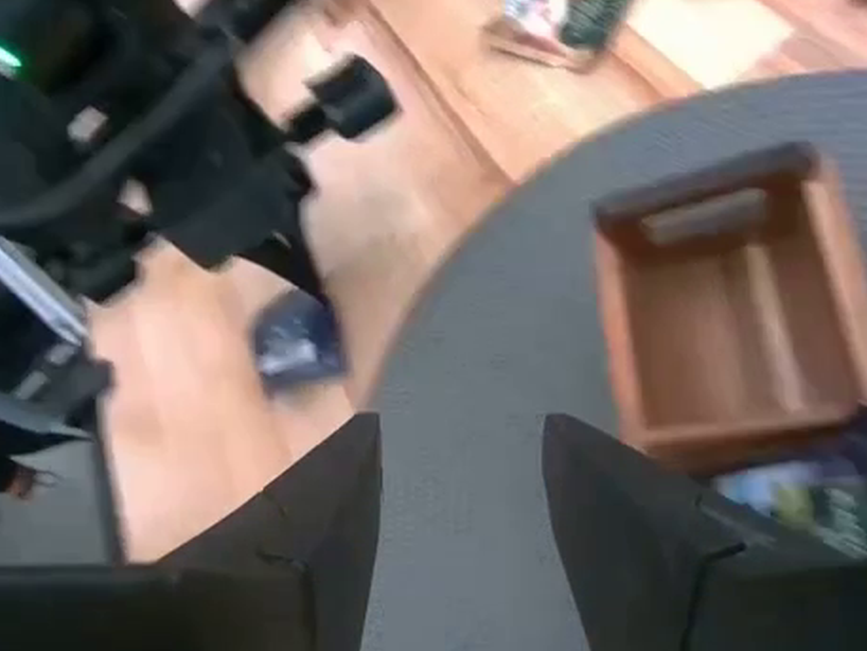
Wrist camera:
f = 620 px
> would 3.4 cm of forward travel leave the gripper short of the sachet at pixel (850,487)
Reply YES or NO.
YES
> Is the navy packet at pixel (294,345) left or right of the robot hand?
Left
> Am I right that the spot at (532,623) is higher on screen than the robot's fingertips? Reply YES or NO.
NO
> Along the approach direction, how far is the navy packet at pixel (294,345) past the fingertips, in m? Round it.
About 0.23 m
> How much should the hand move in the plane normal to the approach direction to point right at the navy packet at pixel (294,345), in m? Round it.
Left 0.08 m, then down 0.07 m
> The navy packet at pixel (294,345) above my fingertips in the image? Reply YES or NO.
YES
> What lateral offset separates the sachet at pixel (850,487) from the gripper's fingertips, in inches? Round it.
Right 4 in
